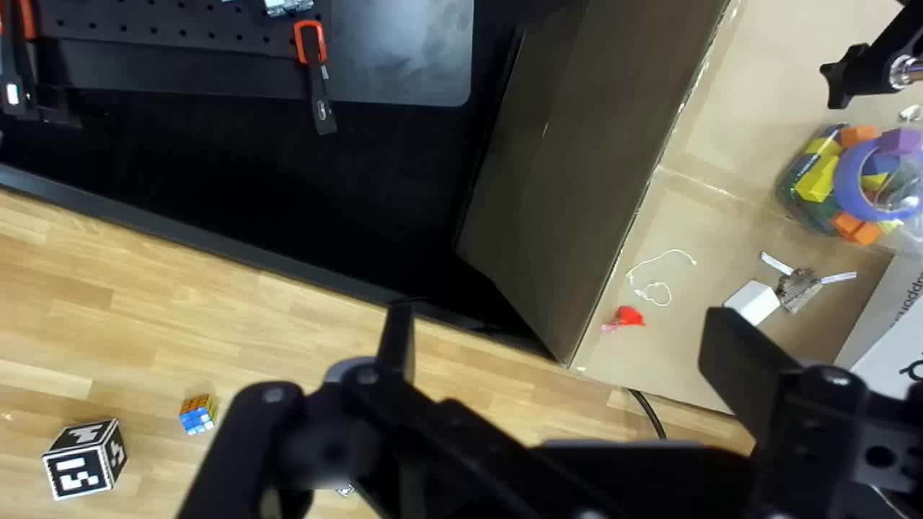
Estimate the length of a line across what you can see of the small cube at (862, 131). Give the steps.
Physical size ≈ 4.7 cm
Edges: (840, 140), (876, 127)
Size in the image = √((876 - 840)² + (140 - 127)²) = 38 px
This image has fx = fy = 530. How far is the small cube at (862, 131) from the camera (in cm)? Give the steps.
Distance from the camera = focal length · physical size / size in the image = 530 · 4.7 / 38 = 65.6 cm
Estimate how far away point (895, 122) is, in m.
0.66
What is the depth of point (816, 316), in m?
0.75
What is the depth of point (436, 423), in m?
0.09
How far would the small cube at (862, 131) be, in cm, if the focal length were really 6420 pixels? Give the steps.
Distance from the camera = focal length · physical size / size in the image = 6420 · 4.7 / 38 = 794.1 cm
